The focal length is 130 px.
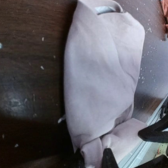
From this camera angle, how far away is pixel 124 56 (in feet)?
0.369

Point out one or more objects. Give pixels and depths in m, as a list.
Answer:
- underwear [100, 71]: 0.087 m

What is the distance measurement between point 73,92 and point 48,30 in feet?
0.127

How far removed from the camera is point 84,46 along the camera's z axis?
7.7 centimetres

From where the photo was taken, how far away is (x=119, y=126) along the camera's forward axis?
11.2 cm

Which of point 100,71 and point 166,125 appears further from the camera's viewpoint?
point 166,125

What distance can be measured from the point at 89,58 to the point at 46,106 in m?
0.038

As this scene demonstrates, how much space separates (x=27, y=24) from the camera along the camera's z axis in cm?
5.7

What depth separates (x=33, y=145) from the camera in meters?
0.068

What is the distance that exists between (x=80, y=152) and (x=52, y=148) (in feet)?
0.062

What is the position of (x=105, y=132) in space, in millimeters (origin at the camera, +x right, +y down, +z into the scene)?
(16, 37, 94)

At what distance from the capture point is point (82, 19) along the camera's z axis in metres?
0.073

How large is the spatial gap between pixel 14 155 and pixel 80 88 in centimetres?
5.6

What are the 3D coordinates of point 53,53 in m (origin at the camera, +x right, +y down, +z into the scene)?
(-0.017, -0.017, 0.071)

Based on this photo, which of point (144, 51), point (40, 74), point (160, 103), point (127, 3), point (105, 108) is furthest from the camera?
point (160, 103)

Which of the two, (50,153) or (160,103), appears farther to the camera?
(160,103)

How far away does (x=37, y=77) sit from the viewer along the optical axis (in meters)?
0.066

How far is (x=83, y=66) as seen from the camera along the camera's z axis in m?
0.079
